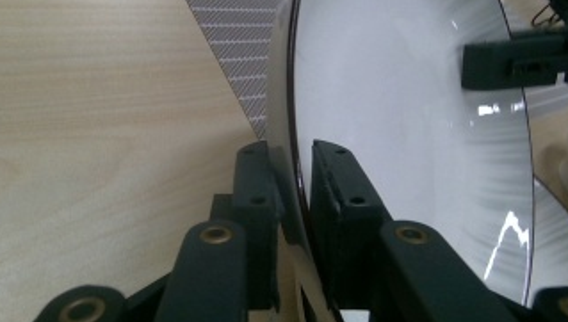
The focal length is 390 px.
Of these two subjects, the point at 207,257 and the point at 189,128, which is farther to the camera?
the point at 189,128

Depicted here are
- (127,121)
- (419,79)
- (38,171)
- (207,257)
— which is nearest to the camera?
(207,257)

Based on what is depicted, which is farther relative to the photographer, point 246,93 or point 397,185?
point 246,93

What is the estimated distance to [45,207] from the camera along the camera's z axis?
129 millimetres

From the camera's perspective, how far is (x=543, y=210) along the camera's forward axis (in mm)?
210

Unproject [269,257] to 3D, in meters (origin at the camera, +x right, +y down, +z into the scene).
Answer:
(-0.003, 0.019, 0.079)

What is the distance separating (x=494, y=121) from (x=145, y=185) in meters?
0.18

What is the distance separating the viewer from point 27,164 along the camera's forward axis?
0.434 feet

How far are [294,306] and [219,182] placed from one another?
0.198ft

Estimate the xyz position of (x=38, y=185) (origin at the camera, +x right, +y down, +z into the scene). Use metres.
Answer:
(-0.088, 0.009, 0.131)

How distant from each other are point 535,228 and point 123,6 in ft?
0.78

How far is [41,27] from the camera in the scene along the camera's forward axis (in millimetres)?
160

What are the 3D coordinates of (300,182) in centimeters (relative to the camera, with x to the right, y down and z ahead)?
(0.3, 0.5, 8.5)

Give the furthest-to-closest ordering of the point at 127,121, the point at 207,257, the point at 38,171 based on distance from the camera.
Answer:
the point at 127,121
the point at 38,171
the point at 207,257

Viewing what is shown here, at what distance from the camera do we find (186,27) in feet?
0.67

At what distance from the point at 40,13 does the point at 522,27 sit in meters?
0.52

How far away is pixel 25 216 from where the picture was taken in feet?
0.41

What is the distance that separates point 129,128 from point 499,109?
0.608ft

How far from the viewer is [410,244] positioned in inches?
2.75

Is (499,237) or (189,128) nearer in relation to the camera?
(189,128)

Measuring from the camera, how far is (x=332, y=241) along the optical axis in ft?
0.26

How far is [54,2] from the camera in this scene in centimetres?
17.0

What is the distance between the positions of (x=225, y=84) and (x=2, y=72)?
0.10 metres
